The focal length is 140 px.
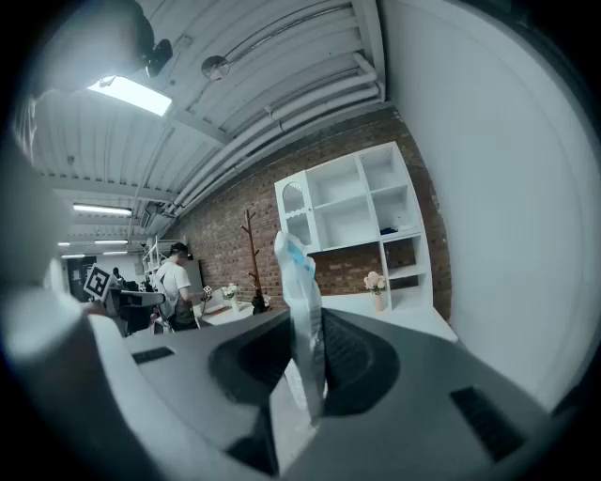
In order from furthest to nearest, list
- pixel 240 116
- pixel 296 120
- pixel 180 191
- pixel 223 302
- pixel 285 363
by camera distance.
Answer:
1. pixel 180 191
2. pixel 223 302
3. pixel 240 116
4. pixel 296 120
5. pixel 285 363

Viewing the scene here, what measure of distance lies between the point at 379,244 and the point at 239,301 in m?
1.880

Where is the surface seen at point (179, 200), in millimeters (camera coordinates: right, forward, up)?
(-2125, 1916, 682)

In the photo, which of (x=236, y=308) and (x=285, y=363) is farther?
(x=236, y=308)

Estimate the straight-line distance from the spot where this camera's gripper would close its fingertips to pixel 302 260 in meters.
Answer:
0.038

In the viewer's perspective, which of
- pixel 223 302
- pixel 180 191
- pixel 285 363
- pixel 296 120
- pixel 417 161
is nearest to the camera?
pixel 285 363

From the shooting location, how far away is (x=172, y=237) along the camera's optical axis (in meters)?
2.944

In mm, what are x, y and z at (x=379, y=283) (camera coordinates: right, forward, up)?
(476, 826, -271)

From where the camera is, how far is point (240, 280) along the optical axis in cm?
181.3

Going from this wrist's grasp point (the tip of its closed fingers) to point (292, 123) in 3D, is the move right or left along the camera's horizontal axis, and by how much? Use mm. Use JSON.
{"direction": "left", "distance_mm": 114}

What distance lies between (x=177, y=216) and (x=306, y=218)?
3.050 meters

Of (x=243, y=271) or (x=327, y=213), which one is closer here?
(x=327, y=213)

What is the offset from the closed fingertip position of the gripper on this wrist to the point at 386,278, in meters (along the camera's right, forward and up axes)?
(0.535, 0.729, -0.193)

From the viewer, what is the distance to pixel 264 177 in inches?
64.02

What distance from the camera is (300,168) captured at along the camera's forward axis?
142.8 cm

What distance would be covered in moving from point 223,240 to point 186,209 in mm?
1562

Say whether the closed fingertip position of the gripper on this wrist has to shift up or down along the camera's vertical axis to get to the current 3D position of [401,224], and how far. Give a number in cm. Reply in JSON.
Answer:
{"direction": "up", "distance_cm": 16.3}

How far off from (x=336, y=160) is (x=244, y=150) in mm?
1104

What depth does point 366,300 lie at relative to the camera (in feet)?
3.538

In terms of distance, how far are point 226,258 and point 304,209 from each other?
4.988 feet

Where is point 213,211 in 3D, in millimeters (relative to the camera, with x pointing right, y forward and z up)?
(-1479, 2057, 467)

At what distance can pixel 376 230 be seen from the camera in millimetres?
867

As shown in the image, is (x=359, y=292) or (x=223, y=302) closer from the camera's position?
(x=359, y=292)

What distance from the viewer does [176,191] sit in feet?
7.295

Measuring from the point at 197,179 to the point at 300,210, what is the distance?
5.491 feet

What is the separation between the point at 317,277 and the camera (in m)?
1.365

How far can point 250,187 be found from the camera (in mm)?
1718
